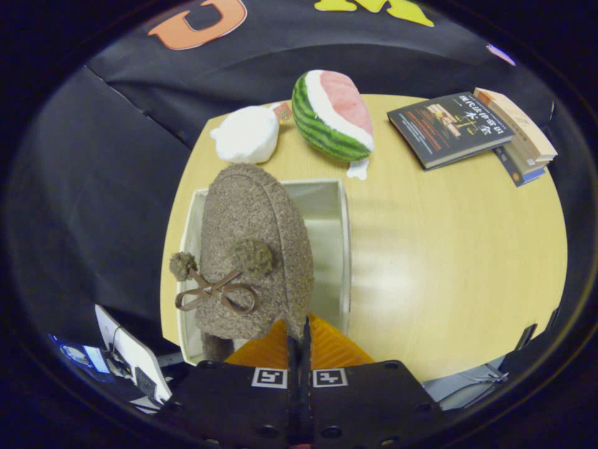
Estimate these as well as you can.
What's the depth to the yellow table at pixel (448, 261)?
~268 millimetres

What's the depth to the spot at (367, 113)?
~302 millimetres

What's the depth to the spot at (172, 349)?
~719 millimetres

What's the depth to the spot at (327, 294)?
~297 millimetres

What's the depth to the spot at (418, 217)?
~311 millimetres

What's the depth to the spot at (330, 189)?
~207 millimetres

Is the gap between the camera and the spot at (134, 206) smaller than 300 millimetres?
no

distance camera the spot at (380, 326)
~272 millimetres

